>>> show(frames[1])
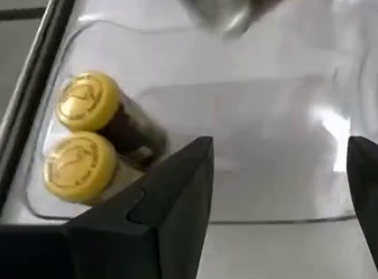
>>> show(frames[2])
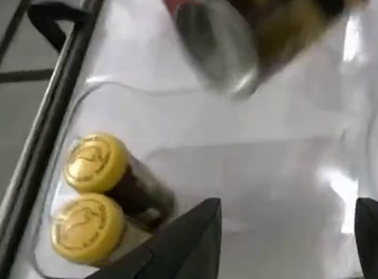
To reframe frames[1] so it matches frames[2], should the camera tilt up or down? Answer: up
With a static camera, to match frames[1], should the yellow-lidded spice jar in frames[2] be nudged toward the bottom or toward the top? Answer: toward the top
